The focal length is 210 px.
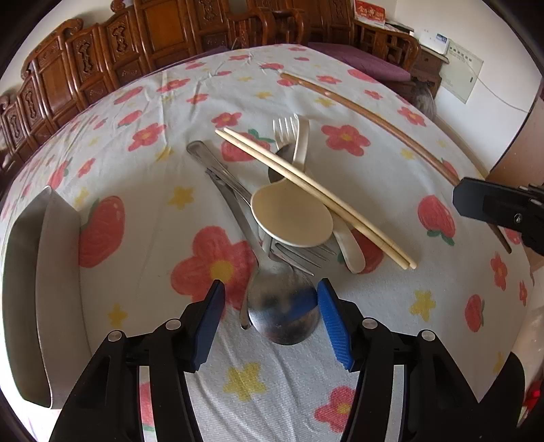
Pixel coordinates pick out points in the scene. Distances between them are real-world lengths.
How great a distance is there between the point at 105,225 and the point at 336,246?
0.675ft

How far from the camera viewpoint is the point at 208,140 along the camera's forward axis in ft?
0.653

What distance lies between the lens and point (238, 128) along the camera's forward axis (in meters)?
0.207

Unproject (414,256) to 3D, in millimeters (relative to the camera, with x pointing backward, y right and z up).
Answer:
(-137, 113, -20)

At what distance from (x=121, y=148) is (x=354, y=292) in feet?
0.999

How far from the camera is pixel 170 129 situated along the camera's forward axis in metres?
0.217

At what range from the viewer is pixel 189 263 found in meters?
0.138

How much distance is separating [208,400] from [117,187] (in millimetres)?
213

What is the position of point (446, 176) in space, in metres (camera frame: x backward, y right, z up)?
(-0.179, 0.209, 0.065)

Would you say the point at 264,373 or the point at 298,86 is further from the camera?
the point at 298,86

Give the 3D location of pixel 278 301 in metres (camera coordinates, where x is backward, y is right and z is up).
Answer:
(-0.110, 0.004, -0.038)

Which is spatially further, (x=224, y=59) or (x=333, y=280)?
(x=224, y=59)

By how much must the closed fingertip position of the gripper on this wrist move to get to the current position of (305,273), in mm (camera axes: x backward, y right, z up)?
(-3, 22, 8)

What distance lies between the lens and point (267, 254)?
0.443 ft

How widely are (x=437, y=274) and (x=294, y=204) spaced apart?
13.2 centimetres

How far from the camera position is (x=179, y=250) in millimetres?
143

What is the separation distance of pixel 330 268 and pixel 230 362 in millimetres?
89

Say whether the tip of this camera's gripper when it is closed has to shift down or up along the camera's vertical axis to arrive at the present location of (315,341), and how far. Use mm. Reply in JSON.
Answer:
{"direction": "down", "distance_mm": 32}

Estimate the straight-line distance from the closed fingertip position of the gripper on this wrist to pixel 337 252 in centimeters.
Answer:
5.1

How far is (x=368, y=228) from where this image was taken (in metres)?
0.140

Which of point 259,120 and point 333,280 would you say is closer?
point 333,280

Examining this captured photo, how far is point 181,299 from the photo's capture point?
0.413 ft

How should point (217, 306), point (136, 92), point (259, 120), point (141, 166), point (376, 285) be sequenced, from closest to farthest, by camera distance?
point (217, 306)
point (376, 285)
point (141, 166)
point (259, 120)
point (136, 92)

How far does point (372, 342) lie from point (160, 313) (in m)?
0.128

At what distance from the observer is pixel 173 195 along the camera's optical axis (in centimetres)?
16.6

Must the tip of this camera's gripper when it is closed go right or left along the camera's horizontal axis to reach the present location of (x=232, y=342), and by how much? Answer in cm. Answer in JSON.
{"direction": "left", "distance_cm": 2.4}

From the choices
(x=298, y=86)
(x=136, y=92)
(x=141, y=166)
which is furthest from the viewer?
(x=136, y=92)
